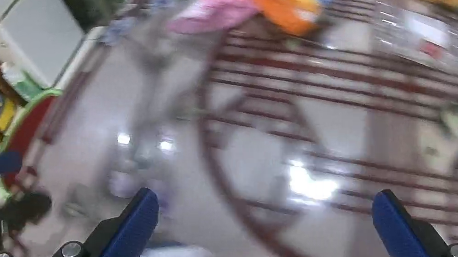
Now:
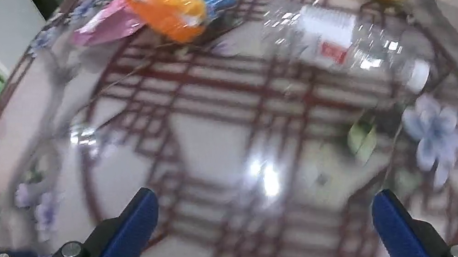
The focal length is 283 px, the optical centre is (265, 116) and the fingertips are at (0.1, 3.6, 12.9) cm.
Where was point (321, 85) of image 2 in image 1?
[416, 77]
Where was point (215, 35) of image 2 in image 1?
[316, 30]
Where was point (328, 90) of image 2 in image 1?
[423, 80]
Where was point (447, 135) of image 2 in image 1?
out of view
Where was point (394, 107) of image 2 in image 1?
out of view
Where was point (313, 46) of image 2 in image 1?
[417, 44]
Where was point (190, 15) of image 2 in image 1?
[303, 10]
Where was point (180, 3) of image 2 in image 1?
out of view
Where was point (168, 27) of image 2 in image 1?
[287, 19]
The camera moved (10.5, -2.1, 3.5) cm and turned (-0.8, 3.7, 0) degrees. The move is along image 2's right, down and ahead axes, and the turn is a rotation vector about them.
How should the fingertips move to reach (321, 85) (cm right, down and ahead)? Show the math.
Same point in image 1: (416, 77)
Lens distortion: too large to triangulate
Depth by eye ≈ 27.5 cm
Right of the camera = (x − centre x) × depth ÷ focal length = (321 − 265) × 27.5 ÷ 283 = 5.4 cm
Down from the camera = (y − centre y) × depth ÷ focal length = (85 − 116) × 27.5 ÷ 283 = -3.0 cm
Offset = (right, down, depth) − fingertips = (5.4, -3.0, 27.5) − (0.1, 3.6, 12.9) = (5.3, -6.6, 14.6) cm
Is that point where the fingertips would close? no
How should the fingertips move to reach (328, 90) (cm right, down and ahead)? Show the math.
Same point in image 1: (423, 80)
Lens distortion: too large to triangulate
Depth by eye ≈ 27.2 cm
Right of the camera ≈ 6.2 cm
Down from the camera ≈ -2.6 cm
Offset = (right, down, depth) − fingertips = (6.2, -2.6, 27.2) − (0.1, 3.6, 12.9) = (6.1, -6.2, 14.3) cm
Is that point where the fingertips would close? no
